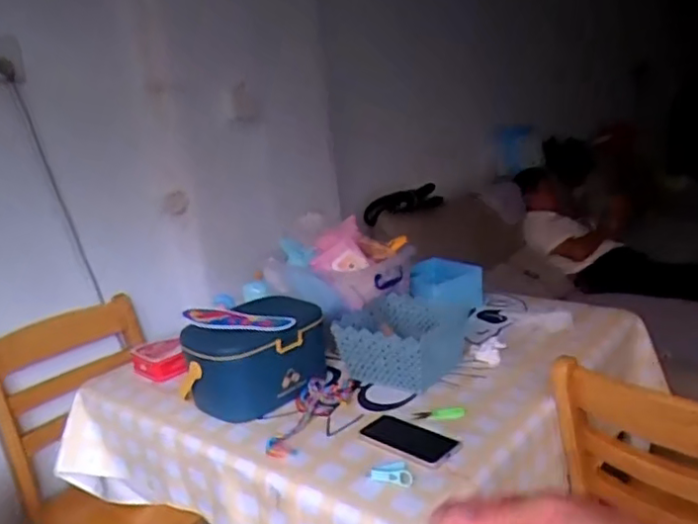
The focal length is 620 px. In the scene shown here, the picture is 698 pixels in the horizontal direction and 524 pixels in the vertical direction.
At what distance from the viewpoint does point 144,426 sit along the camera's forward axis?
4.001 ft

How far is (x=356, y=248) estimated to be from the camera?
4.617 ft

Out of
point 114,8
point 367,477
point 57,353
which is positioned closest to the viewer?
point 367,477

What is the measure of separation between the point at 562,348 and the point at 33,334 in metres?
1.299

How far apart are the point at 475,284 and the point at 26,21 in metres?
1.288

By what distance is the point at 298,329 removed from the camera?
122.3 cm

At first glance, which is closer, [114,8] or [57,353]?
[114,8]

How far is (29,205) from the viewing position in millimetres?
1674

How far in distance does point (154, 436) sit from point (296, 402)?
276 mm

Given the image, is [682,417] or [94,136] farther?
[94,136]

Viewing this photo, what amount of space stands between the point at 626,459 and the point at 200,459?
769mm

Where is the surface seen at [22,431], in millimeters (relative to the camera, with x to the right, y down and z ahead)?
(-823, 427, 1587)

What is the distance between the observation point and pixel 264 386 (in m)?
1.198

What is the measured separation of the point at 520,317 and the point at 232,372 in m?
0.773

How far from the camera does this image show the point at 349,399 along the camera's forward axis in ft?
3.996

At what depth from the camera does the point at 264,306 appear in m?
1.314

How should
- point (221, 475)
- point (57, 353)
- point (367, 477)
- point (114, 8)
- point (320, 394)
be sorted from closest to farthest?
point (367, 477), point (221, 475), point (320, 394), point (114, 8), point (57, 353)

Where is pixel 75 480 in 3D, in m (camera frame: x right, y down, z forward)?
(-0.610, 0.489, 1.404)

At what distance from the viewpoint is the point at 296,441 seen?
1.081 meters

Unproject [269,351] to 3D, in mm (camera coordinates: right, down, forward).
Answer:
(-151, 170, 1186)

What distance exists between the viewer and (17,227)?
169.3 centimetres

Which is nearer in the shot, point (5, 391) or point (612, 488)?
point (612, 488)

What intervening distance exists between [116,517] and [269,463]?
70.3 centimetres
